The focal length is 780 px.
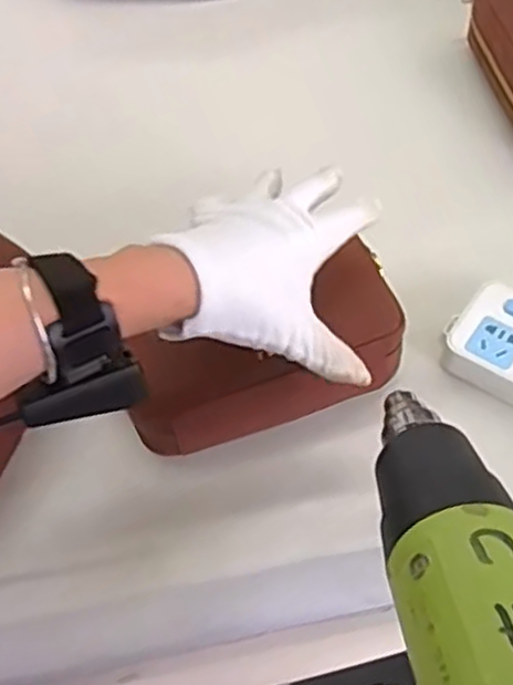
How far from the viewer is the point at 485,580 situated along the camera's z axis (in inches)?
11.54

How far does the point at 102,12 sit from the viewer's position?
2.667 ft

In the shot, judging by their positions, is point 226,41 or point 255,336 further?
point 226,41

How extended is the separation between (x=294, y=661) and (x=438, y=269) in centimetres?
31.7

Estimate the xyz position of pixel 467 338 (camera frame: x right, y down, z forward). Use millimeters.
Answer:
(145, -2, 534)

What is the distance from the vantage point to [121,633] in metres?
0.466

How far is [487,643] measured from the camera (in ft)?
0.883

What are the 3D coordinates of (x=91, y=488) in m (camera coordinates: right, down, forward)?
(-0.110, 0.098, 0.518)

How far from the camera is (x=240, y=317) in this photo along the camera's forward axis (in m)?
0.438

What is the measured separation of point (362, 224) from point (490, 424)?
0.535 feet

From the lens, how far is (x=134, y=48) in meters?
0.785

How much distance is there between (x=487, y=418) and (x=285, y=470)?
0.146 metres

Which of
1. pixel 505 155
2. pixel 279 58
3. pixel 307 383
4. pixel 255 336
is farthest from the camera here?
pixel 279 58

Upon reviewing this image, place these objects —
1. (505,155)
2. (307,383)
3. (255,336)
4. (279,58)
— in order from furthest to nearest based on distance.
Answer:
(279,58) > (505,155) > (307,383) > (255,336)

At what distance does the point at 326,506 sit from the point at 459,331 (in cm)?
15.4

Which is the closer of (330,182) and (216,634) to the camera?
(216,634)

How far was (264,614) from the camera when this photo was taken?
470mm

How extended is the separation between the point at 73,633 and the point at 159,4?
2.037ft

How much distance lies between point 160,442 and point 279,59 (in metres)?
0.412

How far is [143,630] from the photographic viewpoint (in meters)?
0.467

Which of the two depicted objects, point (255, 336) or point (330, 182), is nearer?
point (255, 336)

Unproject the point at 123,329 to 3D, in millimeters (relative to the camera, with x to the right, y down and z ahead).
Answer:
(-69, -6, 415)

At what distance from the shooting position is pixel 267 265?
453 mm
